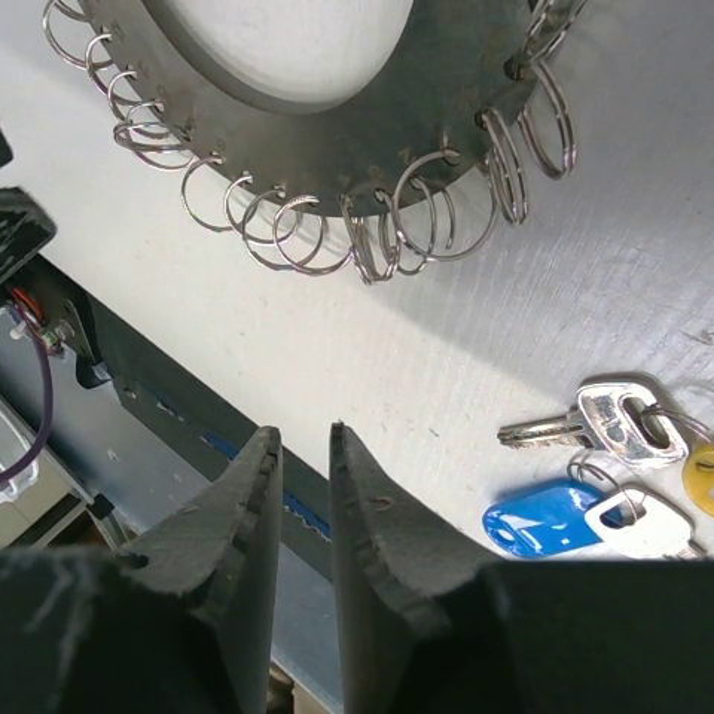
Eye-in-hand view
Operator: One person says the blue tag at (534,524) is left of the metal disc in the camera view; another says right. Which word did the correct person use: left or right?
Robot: right
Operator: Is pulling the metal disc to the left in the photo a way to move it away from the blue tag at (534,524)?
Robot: yes
